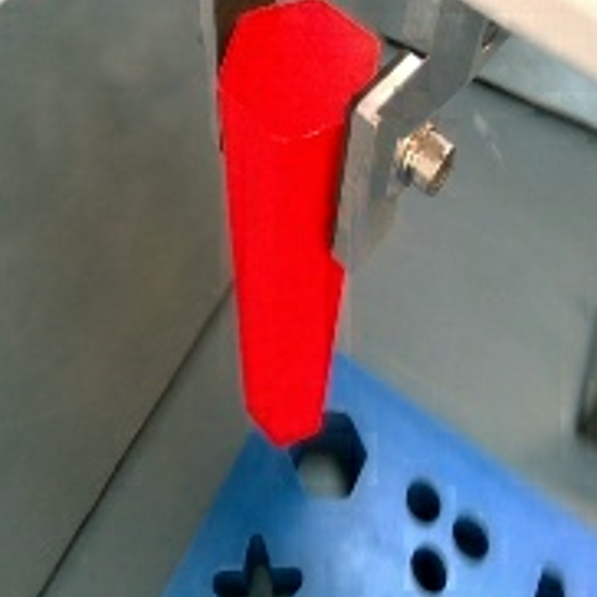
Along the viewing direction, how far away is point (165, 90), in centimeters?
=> 36.5 centimeters.
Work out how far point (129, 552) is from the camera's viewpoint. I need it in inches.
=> 12.5 inches.
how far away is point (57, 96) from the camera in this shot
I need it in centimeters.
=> 31.3 centimeters.
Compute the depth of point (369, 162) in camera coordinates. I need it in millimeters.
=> 120 millimeters.
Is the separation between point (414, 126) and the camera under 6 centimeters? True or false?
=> False.
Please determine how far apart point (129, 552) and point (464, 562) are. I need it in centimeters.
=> 19.6 centimeters.
